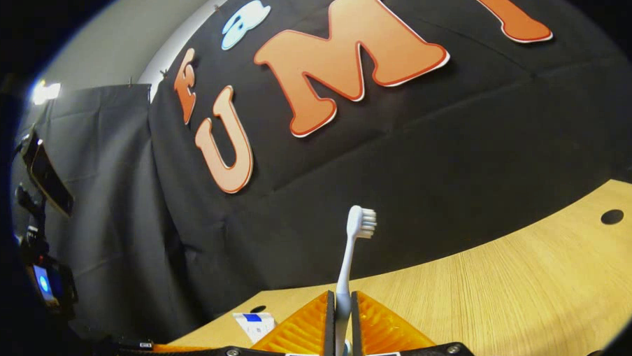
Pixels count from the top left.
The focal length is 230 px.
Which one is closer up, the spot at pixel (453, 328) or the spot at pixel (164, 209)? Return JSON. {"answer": "spot at pixel (453, 328)"}
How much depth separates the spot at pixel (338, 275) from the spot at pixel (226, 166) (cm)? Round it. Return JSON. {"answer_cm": 15}
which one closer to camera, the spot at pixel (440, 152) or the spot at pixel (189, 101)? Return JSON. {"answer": "spot at pixel (440, 152)"}
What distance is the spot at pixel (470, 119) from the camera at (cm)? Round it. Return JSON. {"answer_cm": 30}
